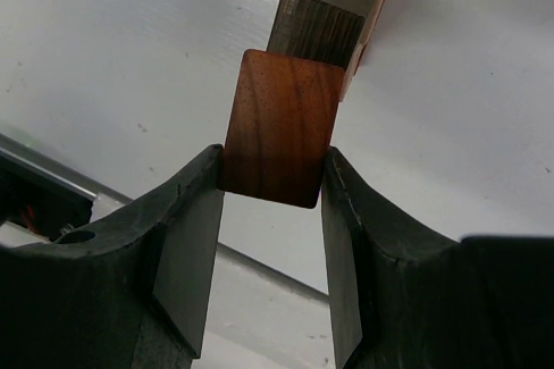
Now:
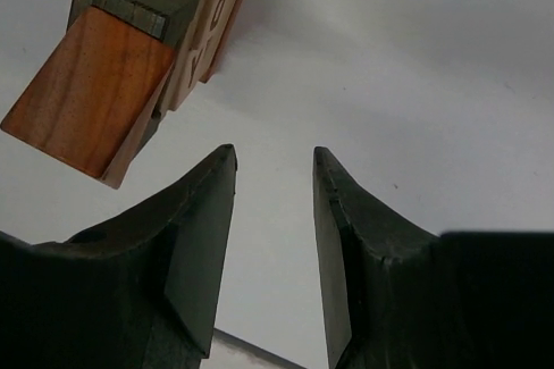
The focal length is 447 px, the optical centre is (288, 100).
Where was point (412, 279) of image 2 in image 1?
on the gripper
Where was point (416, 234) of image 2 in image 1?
on the gripper
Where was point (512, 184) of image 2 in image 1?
out of view
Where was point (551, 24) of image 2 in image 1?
out of view
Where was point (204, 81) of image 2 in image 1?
[354, 74]
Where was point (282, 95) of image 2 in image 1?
[426, 83]
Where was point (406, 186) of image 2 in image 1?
out of view
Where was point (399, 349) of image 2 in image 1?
on the gripper
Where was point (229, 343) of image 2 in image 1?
hidden
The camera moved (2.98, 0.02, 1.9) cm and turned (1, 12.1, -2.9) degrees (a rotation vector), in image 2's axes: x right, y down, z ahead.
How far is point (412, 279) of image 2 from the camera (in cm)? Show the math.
In image 1: it moves with the camera, so can't triangulate
Depth ≈ 4.5 cm
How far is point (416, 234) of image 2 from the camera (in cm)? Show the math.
In image 1: it moves with the camera, so can't triangulate
Depth ≈ 7.8 cm
